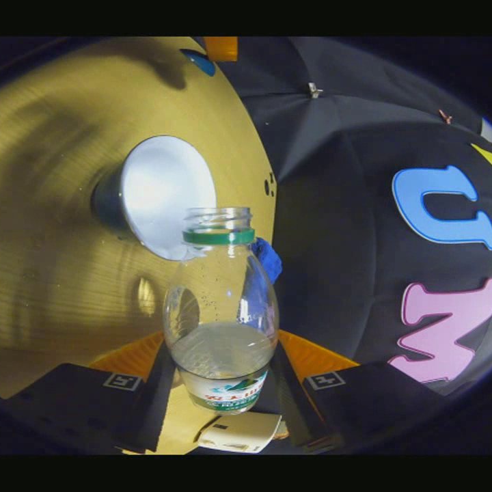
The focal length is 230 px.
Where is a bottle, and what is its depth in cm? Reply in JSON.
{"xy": [221, 303], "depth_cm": 9.9}
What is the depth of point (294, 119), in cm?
51.5
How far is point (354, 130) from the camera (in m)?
0.485
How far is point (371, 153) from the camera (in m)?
0.486
